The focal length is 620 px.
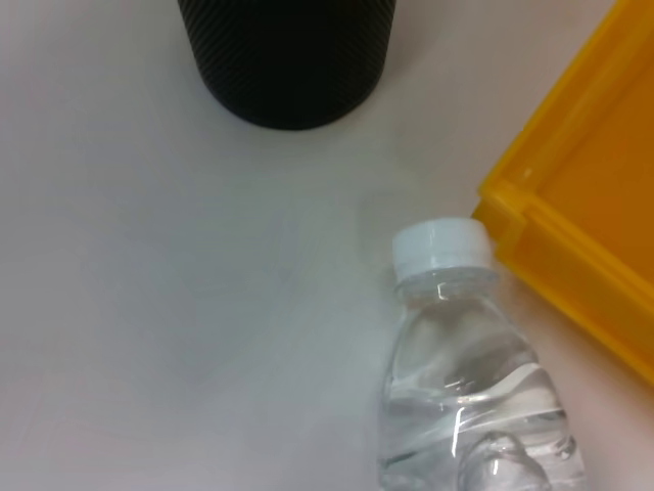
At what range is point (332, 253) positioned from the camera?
234mm

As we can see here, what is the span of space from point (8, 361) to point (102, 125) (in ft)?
0.314

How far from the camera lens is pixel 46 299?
0.738 ft

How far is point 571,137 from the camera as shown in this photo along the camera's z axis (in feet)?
0.552

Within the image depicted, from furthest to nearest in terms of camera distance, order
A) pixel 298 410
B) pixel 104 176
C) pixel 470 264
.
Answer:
pixel 104 176 → pixel 298 410 → pixel 470 264

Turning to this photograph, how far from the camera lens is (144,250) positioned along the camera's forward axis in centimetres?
23.2

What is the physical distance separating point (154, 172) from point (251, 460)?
0.375 feet

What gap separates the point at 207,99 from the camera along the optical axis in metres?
0.253

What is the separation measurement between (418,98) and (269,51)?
0.264 ft

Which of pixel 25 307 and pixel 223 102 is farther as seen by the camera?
pixel 223 102

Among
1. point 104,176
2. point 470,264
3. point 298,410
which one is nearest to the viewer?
point 470,264

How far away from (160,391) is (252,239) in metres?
0.063

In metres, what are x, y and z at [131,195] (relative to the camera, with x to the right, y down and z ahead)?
(-0.078, -0.020, 0.239)

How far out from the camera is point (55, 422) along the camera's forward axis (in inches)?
8.34

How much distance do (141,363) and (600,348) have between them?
6.45 inches

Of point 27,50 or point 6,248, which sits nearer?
point 6,248

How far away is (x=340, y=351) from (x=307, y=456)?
0.122ft

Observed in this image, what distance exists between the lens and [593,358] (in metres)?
0.224

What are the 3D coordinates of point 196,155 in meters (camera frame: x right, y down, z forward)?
(-0.054, -0.036, 0.245)

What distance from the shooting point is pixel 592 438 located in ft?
0.708

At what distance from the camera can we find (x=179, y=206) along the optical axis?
9.37 inches

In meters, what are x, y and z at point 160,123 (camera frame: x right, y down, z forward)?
(-0.069, -0.050, 0.249)
